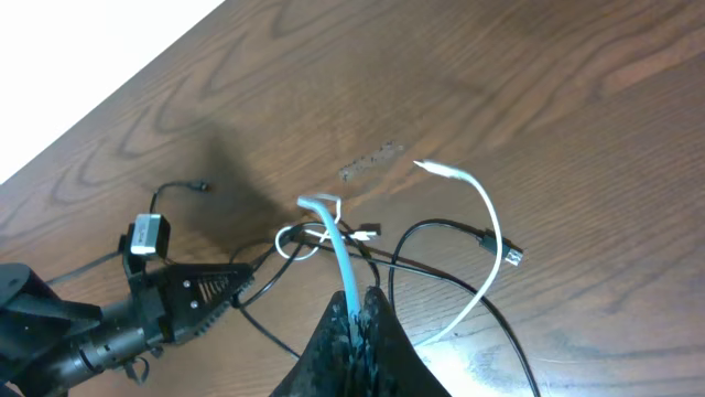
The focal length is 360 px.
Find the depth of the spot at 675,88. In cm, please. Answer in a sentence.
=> In this image, the depth of the spot at 675,88 is roughly 30.4 centimeters.
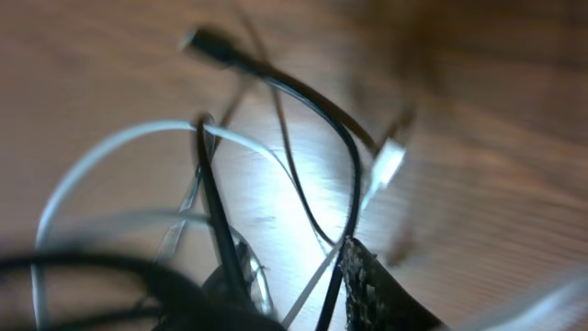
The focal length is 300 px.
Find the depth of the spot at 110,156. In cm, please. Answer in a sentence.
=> In this image, the depth of the spot at 110,156 is roughly 19.9 centimeters.
